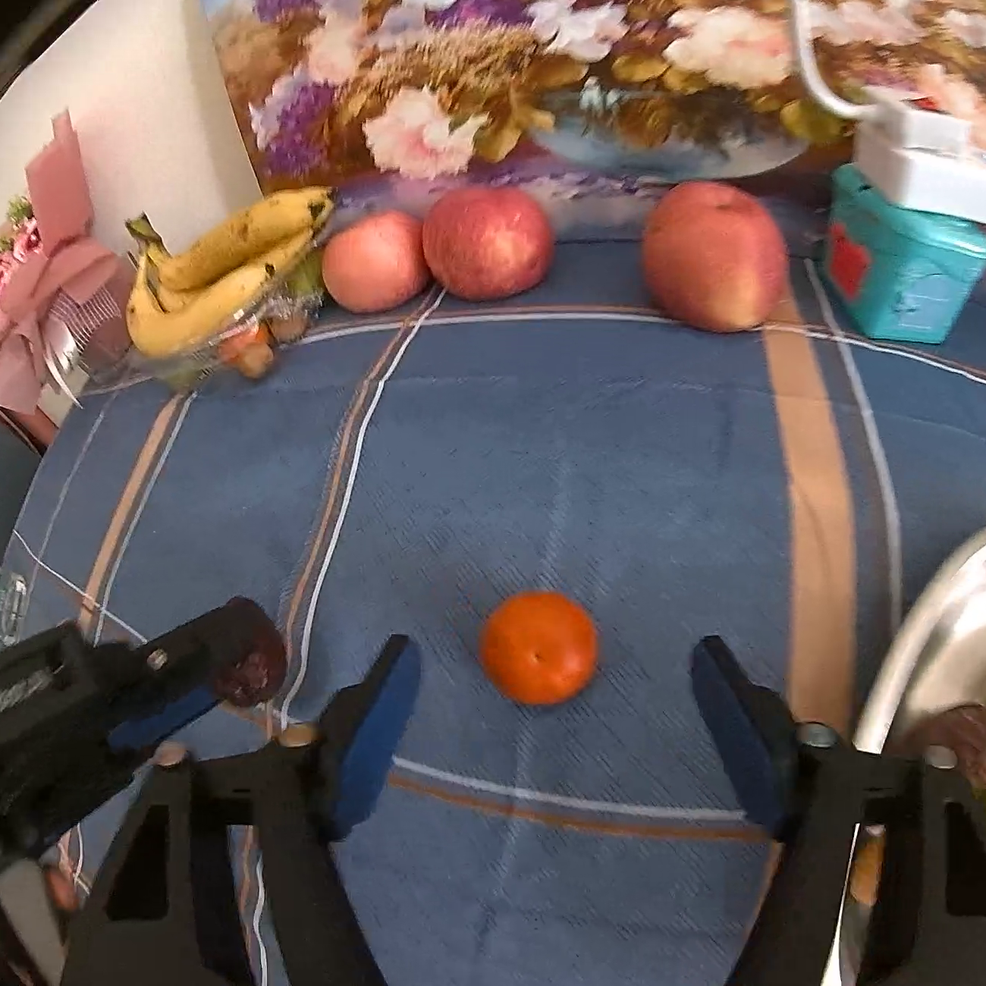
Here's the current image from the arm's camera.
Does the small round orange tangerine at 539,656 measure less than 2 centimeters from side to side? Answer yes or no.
No.

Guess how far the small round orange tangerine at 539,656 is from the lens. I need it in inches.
5.2

